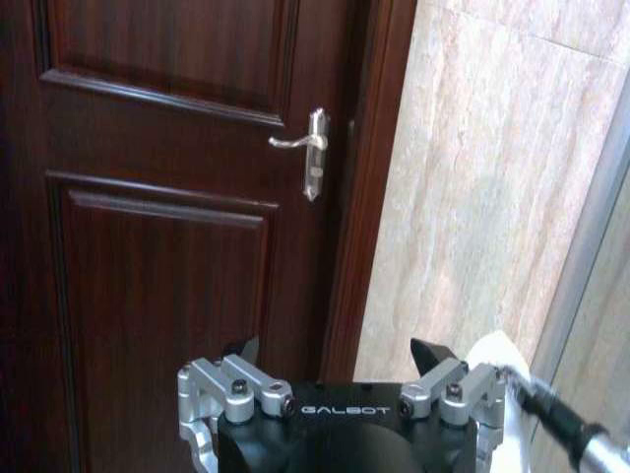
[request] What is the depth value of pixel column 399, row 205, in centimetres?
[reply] Close to 71.4 cm.
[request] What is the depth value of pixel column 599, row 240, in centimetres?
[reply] Close to 75.6 cm.
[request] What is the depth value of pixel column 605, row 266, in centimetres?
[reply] Close to 81.2 cm.
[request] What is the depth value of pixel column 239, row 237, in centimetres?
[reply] Close to 77.0 cm.
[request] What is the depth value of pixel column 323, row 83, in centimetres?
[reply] Close to 71.4 cm.
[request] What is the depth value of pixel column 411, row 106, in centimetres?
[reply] Close to 66.5 cm.
